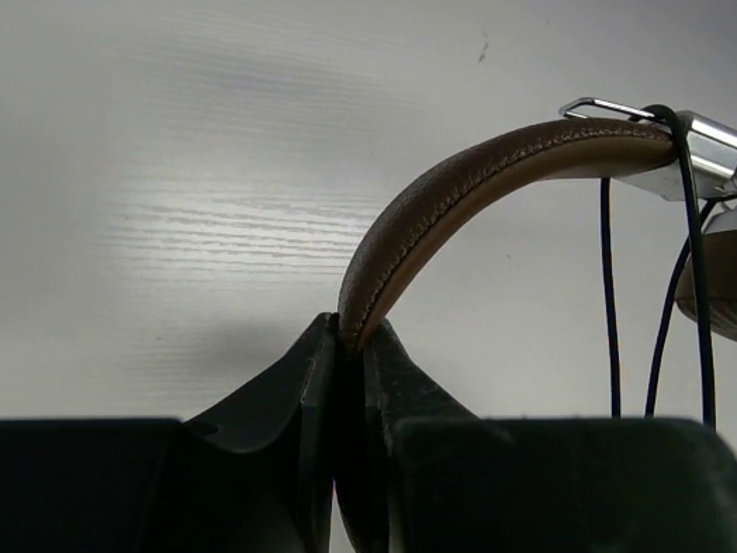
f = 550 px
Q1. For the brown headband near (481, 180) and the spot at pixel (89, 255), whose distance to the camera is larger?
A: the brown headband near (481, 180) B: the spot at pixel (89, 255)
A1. B

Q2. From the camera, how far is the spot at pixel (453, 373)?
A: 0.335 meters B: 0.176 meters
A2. A

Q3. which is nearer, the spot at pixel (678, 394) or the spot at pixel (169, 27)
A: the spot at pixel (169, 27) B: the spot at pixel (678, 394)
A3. A

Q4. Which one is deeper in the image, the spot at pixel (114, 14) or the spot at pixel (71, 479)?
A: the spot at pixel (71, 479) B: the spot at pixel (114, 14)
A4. B

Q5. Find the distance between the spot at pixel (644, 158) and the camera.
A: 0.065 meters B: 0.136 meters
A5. B

